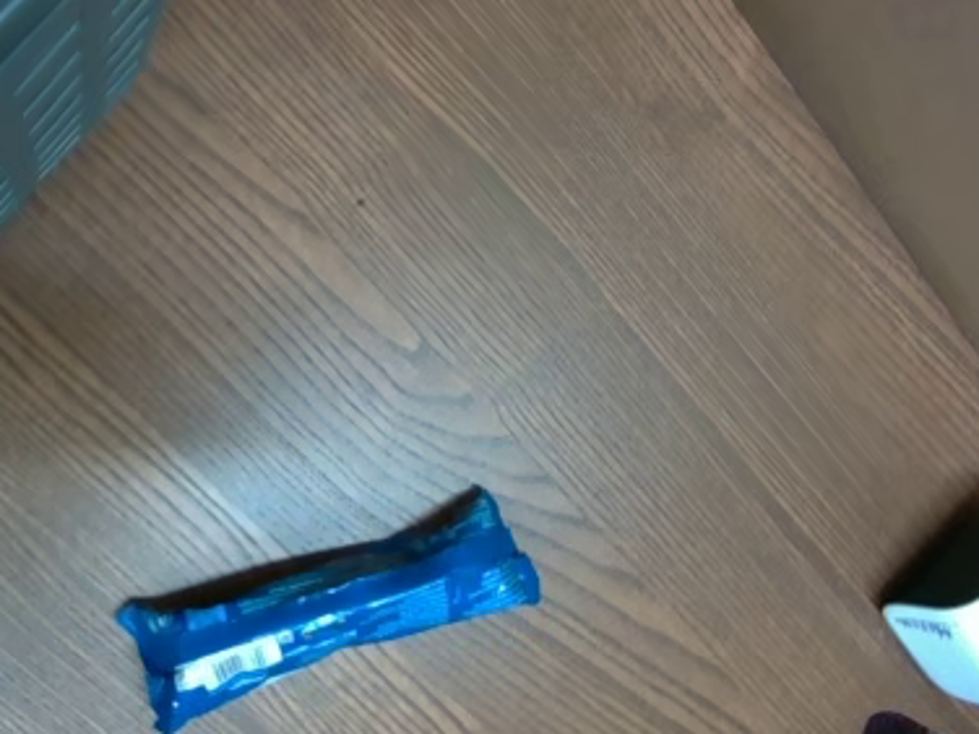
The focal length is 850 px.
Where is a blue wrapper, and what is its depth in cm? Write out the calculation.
Position in the image: (407, 584)
Opposite edges: (146, 669), (511, 537)
Apparent span = sqrt((511 - 146)**2 + (669 - 537)**2) = 388 px
Actual span ~ 18.2 cm
Distance = focal length * actual span / apparent span = 850 * 18.2 / 388 = 39.9 cm
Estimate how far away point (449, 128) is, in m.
0.416
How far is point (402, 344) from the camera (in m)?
0.420
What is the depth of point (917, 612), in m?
0.488
